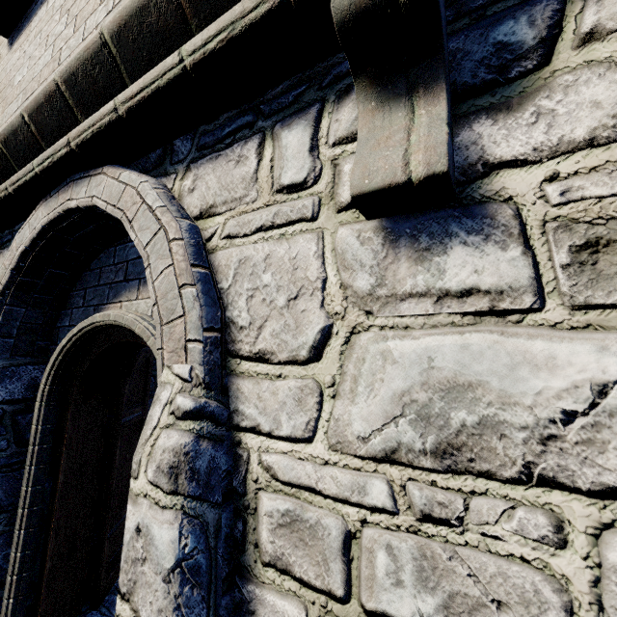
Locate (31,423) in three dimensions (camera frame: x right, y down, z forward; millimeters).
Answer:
(-2890, 1201, 3217)

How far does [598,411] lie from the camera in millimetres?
774

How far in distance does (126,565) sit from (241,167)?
1822 mm

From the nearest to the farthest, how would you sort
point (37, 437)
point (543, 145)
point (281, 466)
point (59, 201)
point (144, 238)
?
point (543, 145) < point (281, 466) < point (144, 238) < point (59, 201) < point (37, 437)

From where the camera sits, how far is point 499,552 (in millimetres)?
830

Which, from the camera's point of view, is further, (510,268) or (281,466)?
(281,466)

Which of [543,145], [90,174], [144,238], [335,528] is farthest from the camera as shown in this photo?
[90,174]

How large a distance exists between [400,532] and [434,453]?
0.27 metres

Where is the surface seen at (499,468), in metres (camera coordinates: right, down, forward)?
(0.53, 0.44, 0.86)

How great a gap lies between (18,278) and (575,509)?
4.08 metres

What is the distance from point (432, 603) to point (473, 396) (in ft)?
1.98

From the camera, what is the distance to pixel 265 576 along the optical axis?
1178 millimetres

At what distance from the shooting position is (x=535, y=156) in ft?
3.05

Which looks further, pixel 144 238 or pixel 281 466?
pixel 144 238

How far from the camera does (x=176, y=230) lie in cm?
159

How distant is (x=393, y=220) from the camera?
1.13 m

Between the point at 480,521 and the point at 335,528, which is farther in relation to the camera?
the point at 335,528

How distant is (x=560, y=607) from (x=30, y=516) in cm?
400

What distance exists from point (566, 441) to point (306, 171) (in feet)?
4.31

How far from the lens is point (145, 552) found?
3.79ft

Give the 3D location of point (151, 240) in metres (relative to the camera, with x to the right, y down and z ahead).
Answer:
(-0.85, -0.37, 1.68)

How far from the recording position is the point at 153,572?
1.12m

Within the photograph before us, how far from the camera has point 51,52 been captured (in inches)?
95.3
